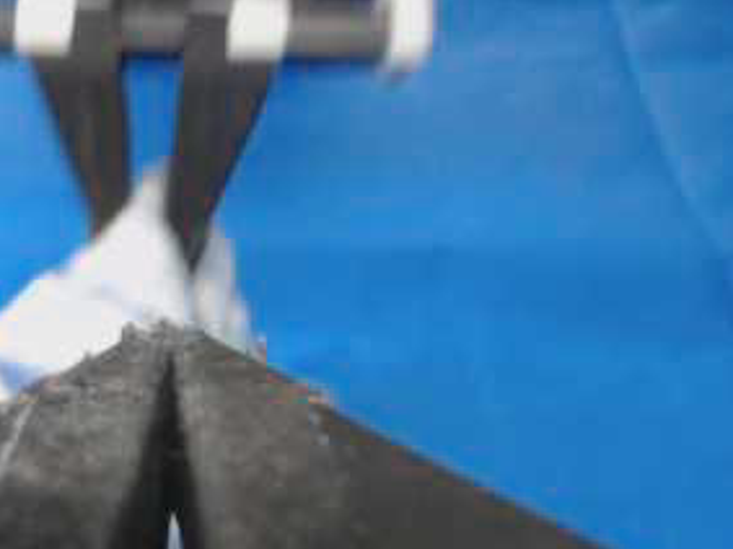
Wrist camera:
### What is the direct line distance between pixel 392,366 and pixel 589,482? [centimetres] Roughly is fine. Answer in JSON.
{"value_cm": 8}

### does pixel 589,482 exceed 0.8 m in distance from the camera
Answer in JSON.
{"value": false}

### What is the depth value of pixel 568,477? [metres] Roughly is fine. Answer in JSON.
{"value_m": 0.53}

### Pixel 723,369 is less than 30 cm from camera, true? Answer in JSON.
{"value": false}

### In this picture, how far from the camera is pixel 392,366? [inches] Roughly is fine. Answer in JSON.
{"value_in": 22}

